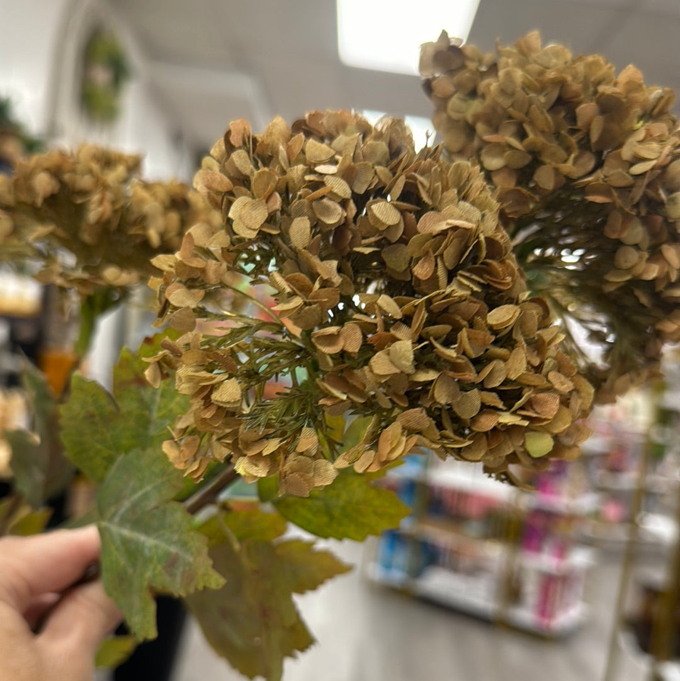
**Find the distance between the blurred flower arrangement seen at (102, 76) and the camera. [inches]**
142.0 inches

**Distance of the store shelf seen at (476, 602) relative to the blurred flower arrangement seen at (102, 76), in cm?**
274.0 centimeters

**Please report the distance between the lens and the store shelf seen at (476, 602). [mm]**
4077 millimeters

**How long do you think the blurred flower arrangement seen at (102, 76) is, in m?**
0.369 meters

